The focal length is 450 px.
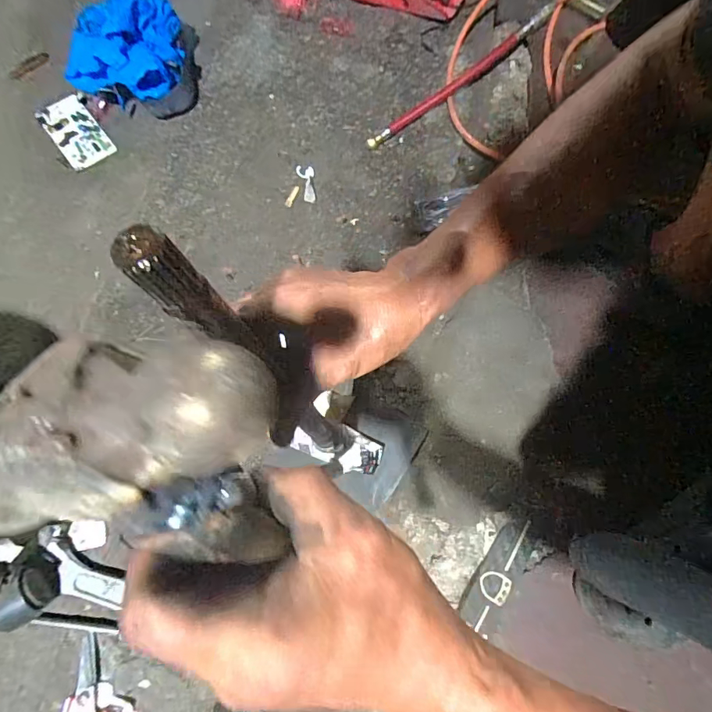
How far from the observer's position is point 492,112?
0.69m

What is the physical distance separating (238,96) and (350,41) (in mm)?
207

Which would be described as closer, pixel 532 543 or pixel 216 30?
pixel 532 543

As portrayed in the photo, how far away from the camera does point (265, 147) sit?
0.74m

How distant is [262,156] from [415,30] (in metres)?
0.34

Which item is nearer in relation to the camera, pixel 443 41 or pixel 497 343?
pixel 497 343

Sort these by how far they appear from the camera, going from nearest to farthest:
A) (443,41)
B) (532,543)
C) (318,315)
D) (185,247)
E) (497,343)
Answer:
(318,315), (532,543), (497,343), (185,247), (443,41)

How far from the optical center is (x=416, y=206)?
0.67 m

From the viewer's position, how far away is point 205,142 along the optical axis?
2.414 feet

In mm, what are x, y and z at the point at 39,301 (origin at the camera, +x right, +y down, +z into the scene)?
(-434, -72, 662)

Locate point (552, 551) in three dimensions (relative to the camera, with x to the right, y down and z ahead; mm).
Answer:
(211, 211, 462)

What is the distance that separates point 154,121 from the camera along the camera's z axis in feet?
2.47

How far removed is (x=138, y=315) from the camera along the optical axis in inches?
25.54

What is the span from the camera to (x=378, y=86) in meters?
0.76

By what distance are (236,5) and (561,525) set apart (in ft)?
3.15

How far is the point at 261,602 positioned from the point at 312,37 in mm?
865

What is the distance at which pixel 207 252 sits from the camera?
0.66 meters

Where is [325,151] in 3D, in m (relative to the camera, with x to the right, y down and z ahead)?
(-0.045, -0.321, 0.731)

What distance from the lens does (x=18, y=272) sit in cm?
68.2

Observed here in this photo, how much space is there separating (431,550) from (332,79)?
72.9 centimetres

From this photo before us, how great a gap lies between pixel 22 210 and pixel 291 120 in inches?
16.73

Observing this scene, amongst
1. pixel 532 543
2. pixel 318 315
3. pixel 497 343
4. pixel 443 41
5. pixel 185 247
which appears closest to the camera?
pixel 318 315

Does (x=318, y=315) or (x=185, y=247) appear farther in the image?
(x=185, y=247)
